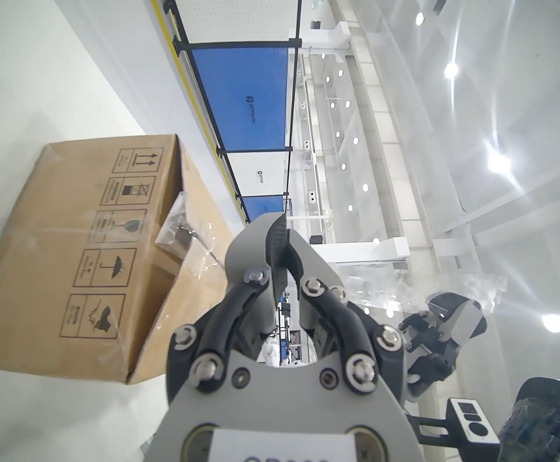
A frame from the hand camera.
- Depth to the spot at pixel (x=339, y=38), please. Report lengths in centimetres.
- 584.5 centimetres
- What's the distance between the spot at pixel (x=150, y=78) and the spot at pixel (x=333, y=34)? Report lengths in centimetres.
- 678.9 centimetres
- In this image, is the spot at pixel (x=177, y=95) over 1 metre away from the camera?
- yes
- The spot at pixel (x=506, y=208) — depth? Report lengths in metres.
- 3.525 metres
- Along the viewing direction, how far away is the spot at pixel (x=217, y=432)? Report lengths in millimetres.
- 46 millimetres
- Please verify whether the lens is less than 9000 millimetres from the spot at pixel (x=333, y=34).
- yes
